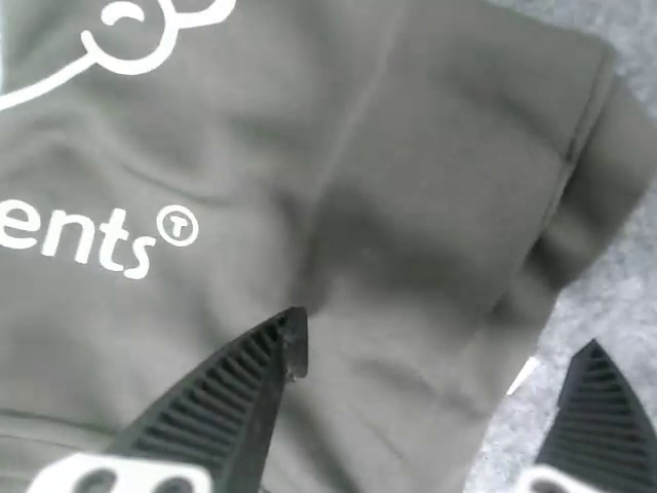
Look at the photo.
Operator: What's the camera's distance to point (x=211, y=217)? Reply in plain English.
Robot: As far as I can tell, point (x=211, y=217) is 12.7cm from the camera.
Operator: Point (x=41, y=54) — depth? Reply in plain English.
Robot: The camera depth at point (x=41, y=54) is 11.9cm.
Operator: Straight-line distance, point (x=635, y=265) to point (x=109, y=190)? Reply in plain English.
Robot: Measured in 3D, the distance from point (x=635, y=265) to point (x=109, y=190) is 14.4cm.
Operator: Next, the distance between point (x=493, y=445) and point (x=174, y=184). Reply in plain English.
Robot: The distance from point (x=493, y=445) to point (x=174, y=184) is 12.1cm.
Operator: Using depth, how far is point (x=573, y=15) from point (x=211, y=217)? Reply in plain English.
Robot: In the real scene, point (x=573, y=15) and point (x=211, y=217) are separated by 10.4cm, point to point.
